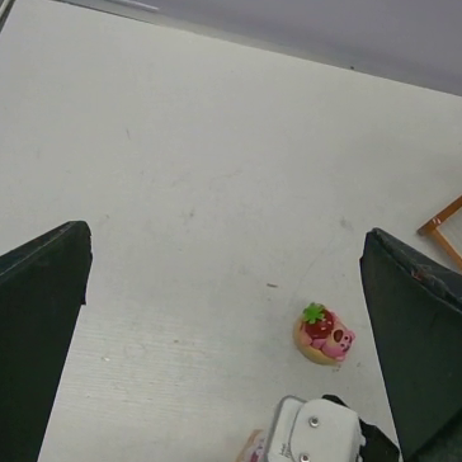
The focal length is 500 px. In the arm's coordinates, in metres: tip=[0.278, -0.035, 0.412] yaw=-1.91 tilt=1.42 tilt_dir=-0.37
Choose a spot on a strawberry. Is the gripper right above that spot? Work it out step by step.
Strawberry: at (317, 320)
Spot straight below the gripper: (147, 397)
Error right in the image ≈ 0.161 m
Error up in the image ≈ 0.074 m
Image right, in the arm's axes = (cos(yaw), sin(yaw)) = (cos(-1.91), sin(-1.91)) = (-0.333, -0.943)
Image up, in the arm's axes = (-sin(yaw), cos(yaw)) = (0.943, -0.333)
Move = error right * image right + error up * image up = 0.161 * (-0.333, -0.943) + 0.074 * (0.943, -0.333) = (0.016, -0.176) m
Goal = tip + move = (0.278, -0.035) + (0.016, -0.176) = (0.294, -0.211) m
Length of the move = sqrt(0.016^2 + (-0.176)^2) = 0.177 m
Lined up (within 0.02 m)? 0.177 >= 0.02, so no
